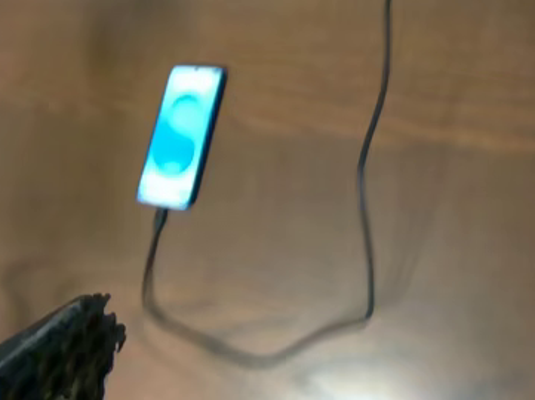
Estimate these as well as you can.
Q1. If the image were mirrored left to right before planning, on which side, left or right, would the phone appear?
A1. right

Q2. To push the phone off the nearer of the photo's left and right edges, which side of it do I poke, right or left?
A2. right

